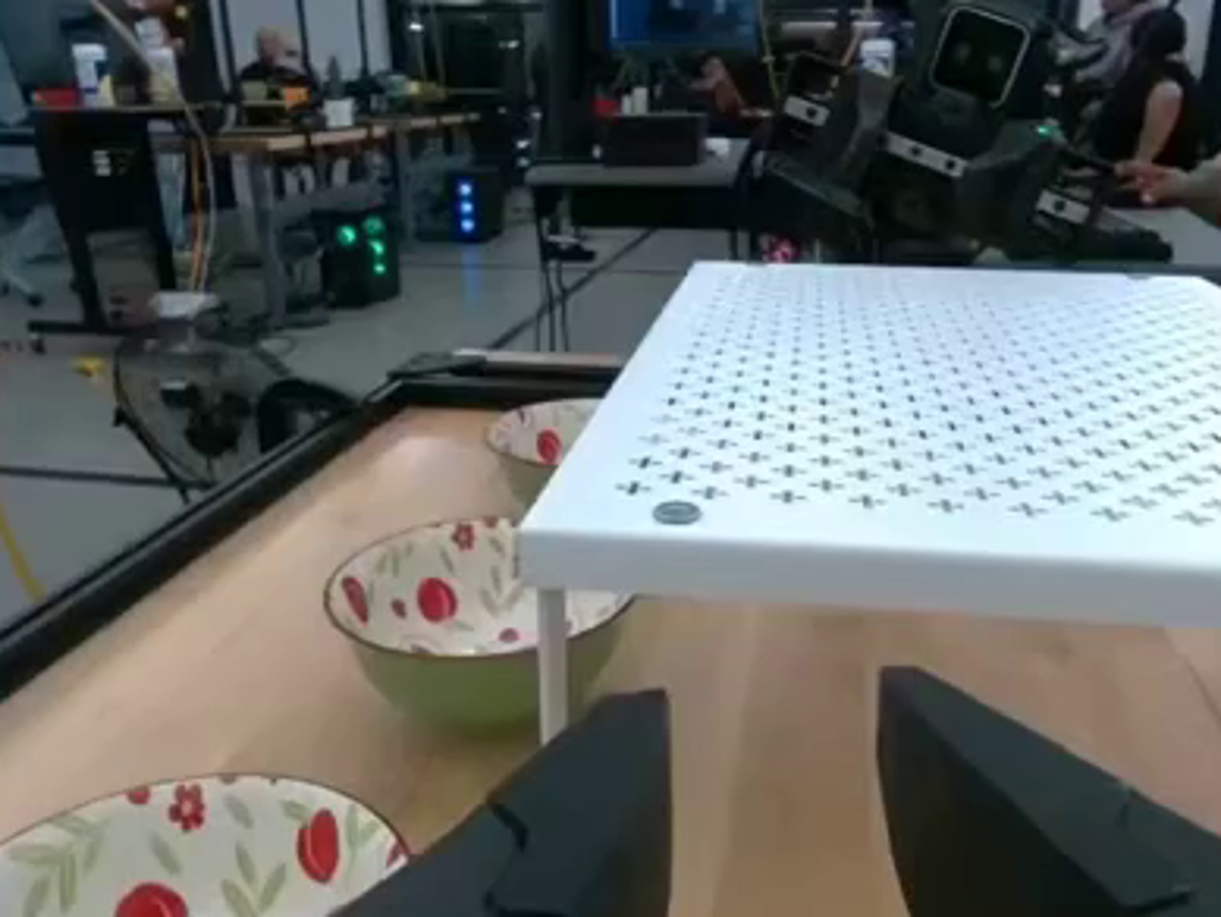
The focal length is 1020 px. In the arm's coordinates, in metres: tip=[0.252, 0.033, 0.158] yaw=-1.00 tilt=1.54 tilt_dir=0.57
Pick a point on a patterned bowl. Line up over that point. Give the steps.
Patterned bowl: pixel (233, 849)
Going straight down, the gripper lands: below the picture
Offset right in the picture ≈ -0.131 m
Offset up in the picture ≈ 0.131 m
Picture right, in the arm's axes = (cos(yaw), sin(yaw)) = (cos(-1.00), sin(-1.00)) = (0.540, -0.841)
Picture up, in the arm's axes = (-sin(yaw), cos(yaw)) = (0.841, 0.540)
Move = offset right * picture right + offset up * picture up = -0.131 * (0.540, -0.841) + 0.131 * (0.841, 0.540) = (0.039, 0.181) m
Goal = tip + move = (0.252, 0.033) + (0.039, 0.181) = (0.291, 0.214) m
Length of the move = sqrt(0.039^2 + 0.181^2) = 0.185 m
Lined up before moving (within 0.02 m)? 0.185 >= 0.02, so no
